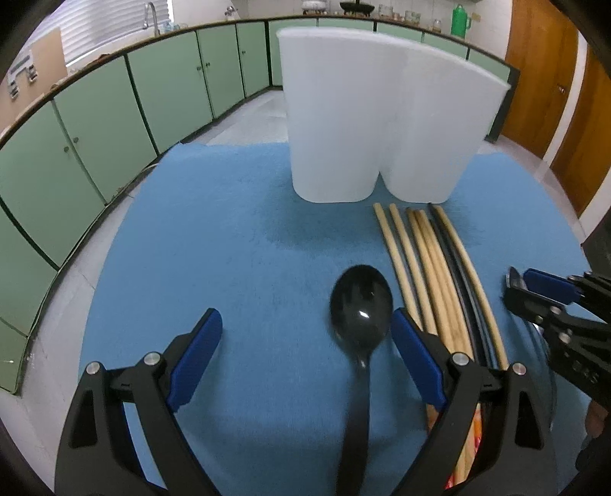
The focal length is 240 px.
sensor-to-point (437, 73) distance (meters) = 0.080
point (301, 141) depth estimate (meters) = 0.126
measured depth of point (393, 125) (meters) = 0.118
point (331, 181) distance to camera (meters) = 0.153
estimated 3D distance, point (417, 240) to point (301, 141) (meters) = 0.102
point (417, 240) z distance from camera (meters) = 0.154
